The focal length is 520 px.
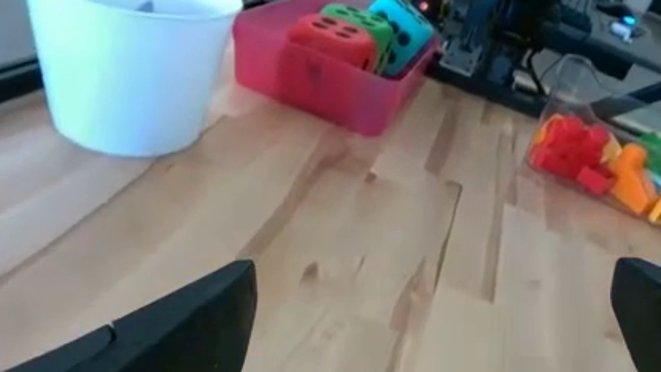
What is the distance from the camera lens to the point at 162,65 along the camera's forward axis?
1.195 feet

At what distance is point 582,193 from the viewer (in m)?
0.549

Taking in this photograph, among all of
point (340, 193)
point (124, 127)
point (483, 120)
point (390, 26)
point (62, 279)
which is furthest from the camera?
point (483, 120)

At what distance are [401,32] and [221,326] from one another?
593 millimetres

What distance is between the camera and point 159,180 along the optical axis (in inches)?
15.44

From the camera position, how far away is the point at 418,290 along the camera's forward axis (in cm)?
35.7

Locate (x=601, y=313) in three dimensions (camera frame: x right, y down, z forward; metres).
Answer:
(0.213, 0.101, 0.380)

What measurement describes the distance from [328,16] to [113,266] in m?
0.357

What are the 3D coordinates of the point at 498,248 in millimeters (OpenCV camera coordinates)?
(142, 53, 421)

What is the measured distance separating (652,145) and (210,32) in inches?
20.16

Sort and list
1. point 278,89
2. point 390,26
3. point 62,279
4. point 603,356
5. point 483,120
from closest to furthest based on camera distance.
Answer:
point 62,279 < point 603,356 < point 278,89 < point 390,26 < point 483,120

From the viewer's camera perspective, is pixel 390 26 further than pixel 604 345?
Yes

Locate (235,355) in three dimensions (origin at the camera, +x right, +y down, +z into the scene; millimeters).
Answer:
(-17, 32, 99)

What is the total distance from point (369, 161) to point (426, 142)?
9.8cm

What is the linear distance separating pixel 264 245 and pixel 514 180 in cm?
30.0

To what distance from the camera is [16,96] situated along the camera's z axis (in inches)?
17.14

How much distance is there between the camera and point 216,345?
0.090 m

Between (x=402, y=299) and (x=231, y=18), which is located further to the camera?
(x=231, y=18)

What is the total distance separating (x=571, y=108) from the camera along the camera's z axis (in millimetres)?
621

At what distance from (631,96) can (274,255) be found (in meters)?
0.575

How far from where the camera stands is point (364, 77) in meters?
0.499

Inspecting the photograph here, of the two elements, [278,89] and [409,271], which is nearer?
[409,271]

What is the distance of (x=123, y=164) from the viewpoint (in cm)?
39.8
